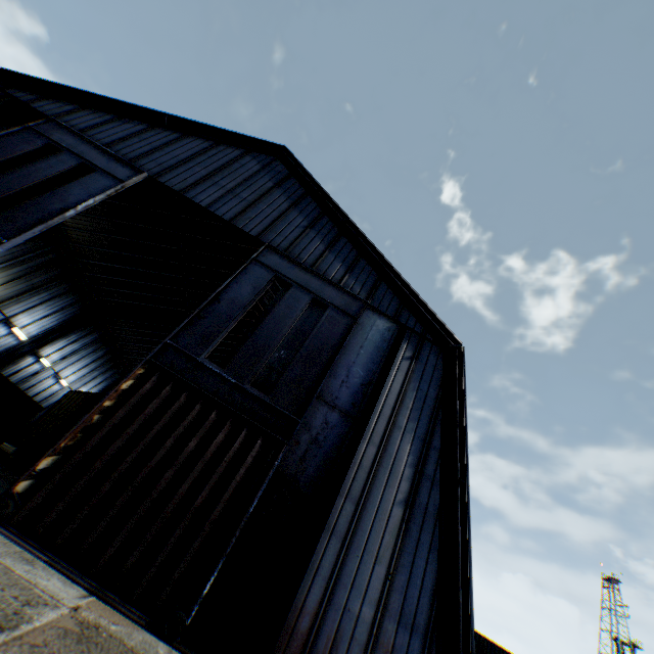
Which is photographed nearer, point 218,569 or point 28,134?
point 218,569

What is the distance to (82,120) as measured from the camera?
46.1 feet

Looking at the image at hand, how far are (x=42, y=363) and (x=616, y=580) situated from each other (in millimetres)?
110663

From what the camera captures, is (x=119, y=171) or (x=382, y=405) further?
(x=119, y=171)

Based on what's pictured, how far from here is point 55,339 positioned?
26.5 m

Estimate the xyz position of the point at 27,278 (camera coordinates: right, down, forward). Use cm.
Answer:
(-1959, -317, 2136)

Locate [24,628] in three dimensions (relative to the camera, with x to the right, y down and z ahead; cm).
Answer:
(-352, 351, 380)

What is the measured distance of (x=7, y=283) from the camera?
20562 mm

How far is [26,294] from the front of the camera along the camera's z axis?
22.0 m

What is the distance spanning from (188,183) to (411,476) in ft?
45.8

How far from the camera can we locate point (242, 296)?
36.6 ft

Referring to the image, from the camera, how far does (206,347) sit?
9.80 meters

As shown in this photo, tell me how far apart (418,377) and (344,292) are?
415cm

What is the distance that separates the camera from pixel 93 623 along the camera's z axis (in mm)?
5035

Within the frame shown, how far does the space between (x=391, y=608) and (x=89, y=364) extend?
113 feet

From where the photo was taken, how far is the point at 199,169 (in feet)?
47.4

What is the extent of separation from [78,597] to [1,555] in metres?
1.42

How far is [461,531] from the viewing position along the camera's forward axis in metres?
8.96

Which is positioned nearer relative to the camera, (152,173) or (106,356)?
(152,173)

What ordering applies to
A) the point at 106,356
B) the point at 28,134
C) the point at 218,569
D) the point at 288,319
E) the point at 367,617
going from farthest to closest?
the point at 106,356 → the point at 28,134 → the point at 288,319 → the point at 367,617 → the point at 218,569

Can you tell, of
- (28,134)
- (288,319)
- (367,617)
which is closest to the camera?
(367,617)

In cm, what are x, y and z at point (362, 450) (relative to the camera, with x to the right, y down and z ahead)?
(103, 361, 959)

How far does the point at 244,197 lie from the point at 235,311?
6201mm
